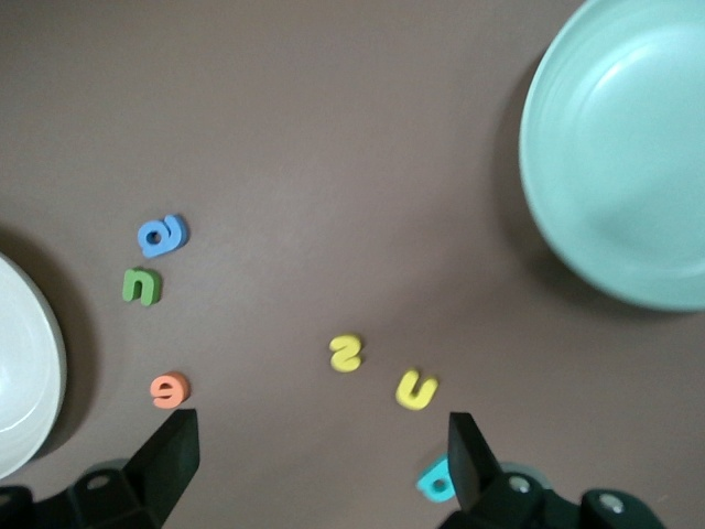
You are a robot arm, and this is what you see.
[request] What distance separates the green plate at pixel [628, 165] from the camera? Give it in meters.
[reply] Depth: 0.264 m.
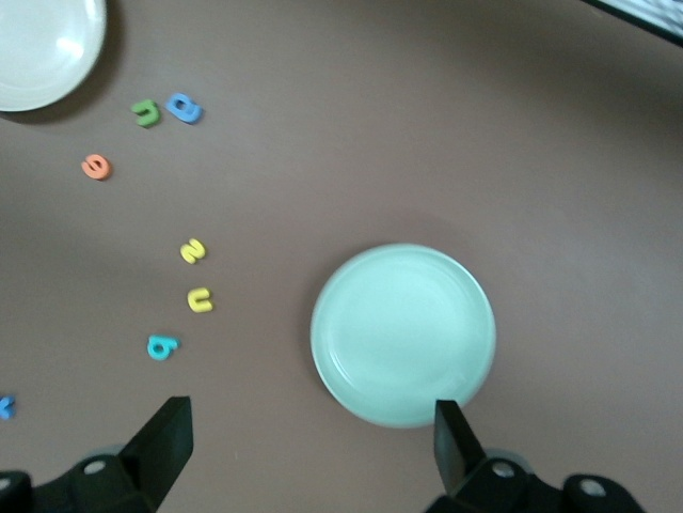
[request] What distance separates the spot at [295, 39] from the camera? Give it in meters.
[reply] Depth: 0.442 m.
